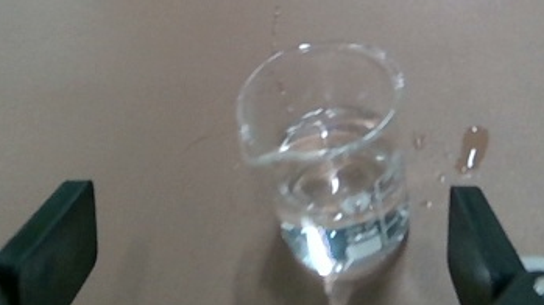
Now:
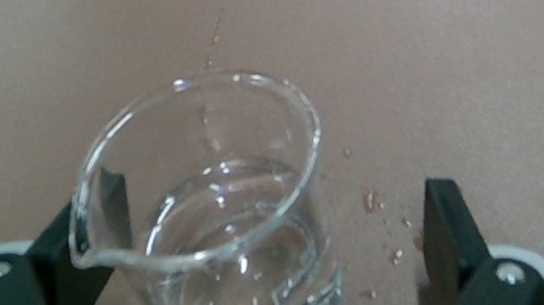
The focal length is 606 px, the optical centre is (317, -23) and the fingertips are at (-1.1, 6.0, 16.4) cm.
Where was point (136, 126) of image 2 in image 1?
[268, 79]
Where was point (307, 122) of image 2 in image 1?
[392, 74]
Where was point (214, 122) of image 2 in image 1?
[320, 78]
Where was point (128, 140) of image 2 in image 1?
[263, 90]
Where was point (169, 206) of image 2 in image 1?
[290, 136]
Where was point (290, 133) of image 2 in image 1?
[376, 85]
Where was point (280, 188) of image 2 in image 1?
[366, 125]
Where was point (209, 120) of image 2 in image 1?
[317, 77]
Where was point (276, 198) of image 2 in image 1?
[366, 128]
